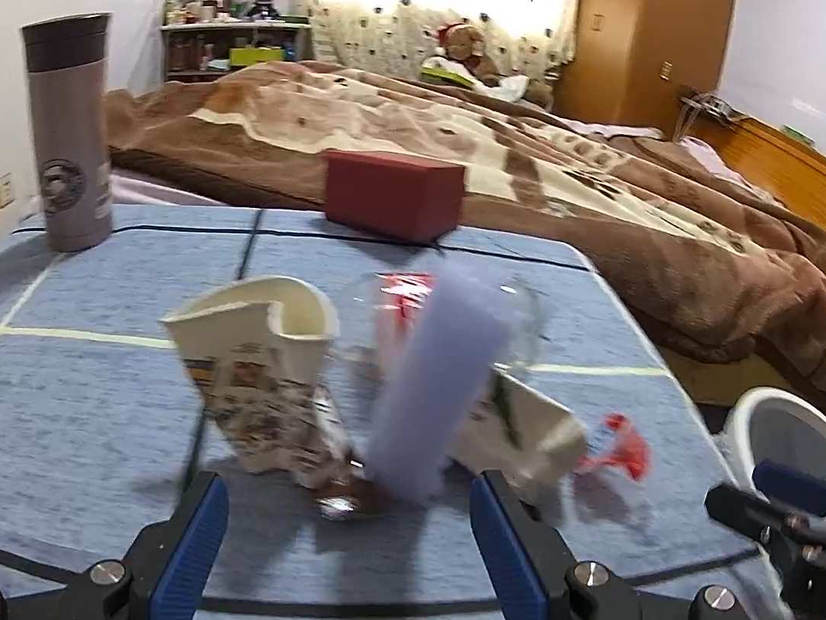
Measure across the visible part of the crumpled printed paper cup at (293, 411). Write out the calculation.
Physical span ~ 9.4 cm
Endpoints: (232, 283), (330, 486)
Span in the image = sqrt((330 - 232)**2 + (486 - 283)**2) = 225 px
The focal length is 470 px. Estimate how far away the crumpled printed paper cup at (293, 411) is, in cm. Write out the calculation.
Distance from the camera = focal length * physical span / span in the image = 470 * 9.4 / 225 = 19.6 cm
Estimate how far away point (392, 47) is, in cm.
219.2
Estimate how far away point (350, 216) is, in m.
0.404
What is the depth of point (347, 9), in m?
2.021
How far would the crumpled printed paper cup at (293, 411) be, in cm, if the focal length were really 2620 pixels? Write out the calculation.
Distance from the camera = focal length * physical span / span in the image = 2620 * 9.4 / 225 = 109.5 cm
